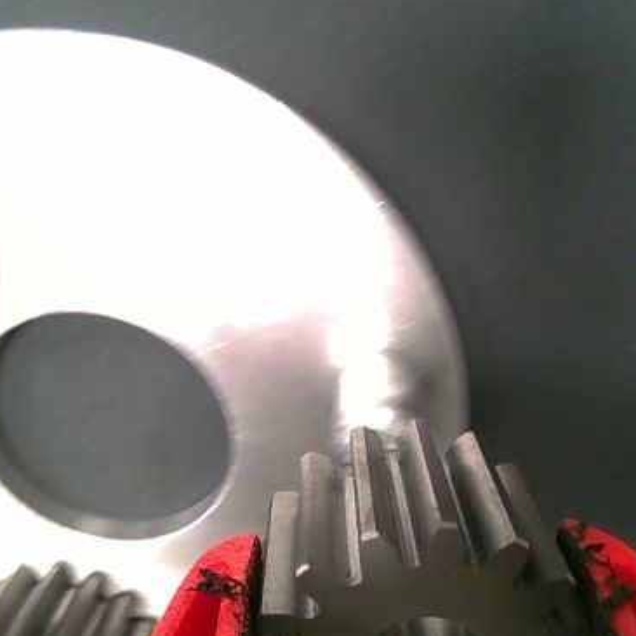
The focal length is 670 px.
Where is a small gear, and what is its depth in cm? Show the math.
Position in the image: (421, 607)
Edges: (264, 588), (582, 608)
Apparent size = √((582 − 264)² + (608 − 588)²) = 319 px
True size ≈ 3.9 cm
Depth = focal length × true size ÷ apparent size = 670 × 3.9 ÷ 319 = 8.2 cm
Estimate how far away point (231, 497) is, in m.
0.14
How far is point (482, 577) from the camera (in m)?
0.08
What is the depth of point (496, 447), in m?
0.13
